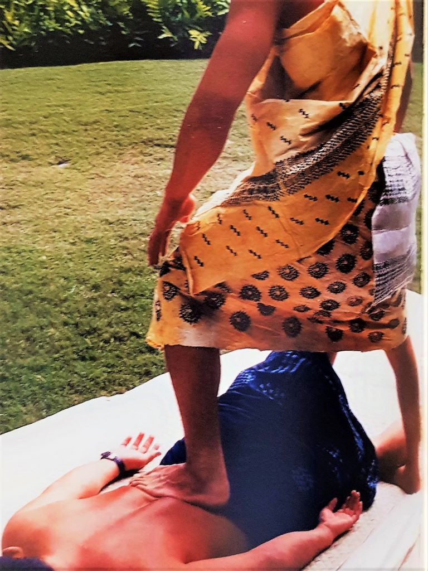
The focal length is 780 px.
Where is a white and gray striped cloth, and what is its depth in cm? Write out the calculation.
Position in the image: (397, 217)
Endpoints: (386, 299), (404, 133)
Size in the image = sqrt((404 - 386)^2 + (299 - 133)^2) = 167 px
Real size: about 44.0 cm
Depth = focal length * real size / size in the image = 780 * 44.0 / 167 = 205.5 cm
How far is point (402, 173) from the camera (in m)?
2.035
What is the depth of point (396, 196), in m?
2.021
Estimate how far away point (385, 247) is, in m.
2.035
